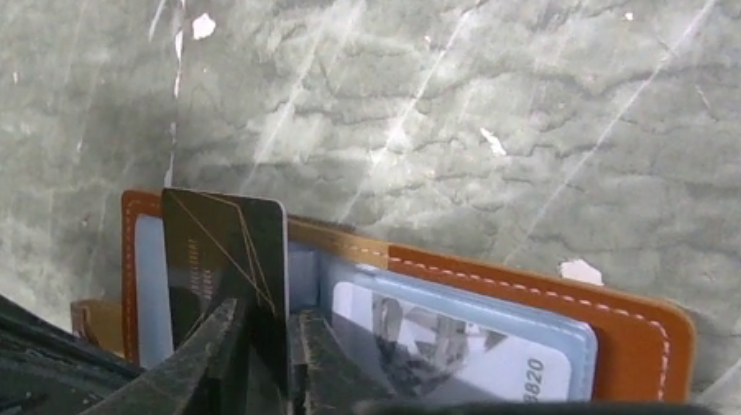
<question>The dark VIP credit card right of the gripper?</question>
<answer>no</answer>
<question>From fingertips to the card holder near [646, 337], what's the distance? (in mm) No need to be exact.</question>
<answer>about 75 mm</answer>
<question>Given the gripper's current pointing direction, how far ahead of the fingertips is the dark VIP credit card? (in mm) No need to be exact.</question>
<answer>about 16 mm</answer>
